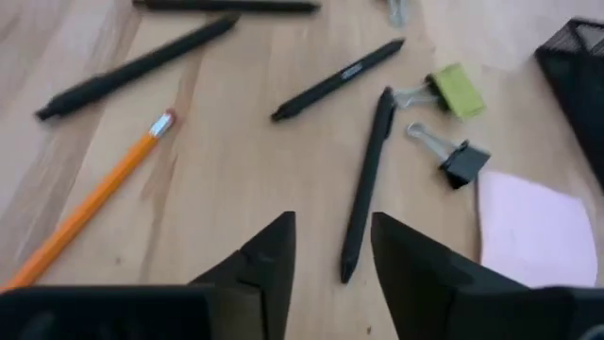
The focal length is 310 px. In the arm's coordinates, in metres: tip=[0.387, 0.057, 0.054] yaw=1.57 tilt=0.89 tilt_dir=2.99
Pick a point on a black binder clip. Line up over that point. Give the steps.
Black binder clip: at (464, 160)
Where the gripper would land: (302, 264)
Gap right in the picture ≈ 0.108 m
Gap up in the picture ≈ 0.070 m
Picture right, in the arm's axes = (cos(yaw), sin(yaw)) = (cos(1.57), sin(1.57)) = (0.001, 1.000)
Picture up, in the arm's axes = (-sin(yaw), cos(yaw)) = (-1.000, 0.001)
Move = gap right × picture right + gap up × picture up = 0.108 × (0.001, 1.000) + 0.070 × (-1.000, 0.001) = (-0.070, 0.108) m
New position = tip + move = (0.387, 0.057) + (-0.070, 0.108) = (0.317, 0.165) m
Length of the move = √((-0.070)² + 0.108²) = 0.129 m
Lined up already (within 0.02 m)? 0.129 ≥ 0.02, so no
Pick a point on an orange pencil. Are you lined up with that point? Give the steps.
Orange pencil: at (39, 263)
Where the gripper would land: (302, 264)
Gap right in the picture ≈ -0.123 m
Gap up in the picture ≈ -0.005 m
Picture right, in the arm's axes = (cos(yaw), sin(yaw)) = (cos(1.57), sin(1.57)) = (0.001, 1.000)
Picture up, in the arm's axes = (-sin(yaw), cos(yaw)) = (-1.000, 0.001)
Move = gap right × picture right + gap up × picture up = -0.123 × (0.001, 1.000) + (-0.005) × (-1.000, 0.001) = (0.005, -0.123) m
New position = tip + move = (0.387, 0.057) + (0.005, -0.123) = (0.392, -0.066) m
Length of the move = √(0.005² + (-0.123)²) = 0.123 m
Lined up (within 0.02 m)? 0.123 ≥ 0.02, so no
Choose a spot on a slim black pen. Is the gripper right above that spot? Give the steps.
Slim black pen: at (91, 90)
Where the gripper would land: (302, 264)
Gap right in the picture ≈ -0.129 m
Gap up in the picture ≈ 0.092 m
Picture right, in the arm's axes = (cos(yaw), sin(yaw)) = (cos(1.57), sin(1.57)) = (0.001, 1.000)
Picture up, in the arm's axes = (-sin(yaw), cos(yaw)) = (-1.000, 0.001)
Move = gap right × picture right + gap up × picture up = -0.129 × (0.001, 1.000) + 0.092 × (-1.000, 0.001) = (-0.092, -0.129) m
New position = tip + move = (0.387, 0.057) + (-0.092, -0.129) = (0.295, -0.072) m
Length of the move = √((-0.092)² + (-0.129)²) = 0.158 m
Lined up (within 0.02 m)? 0.158 ≥ 0.02, so no
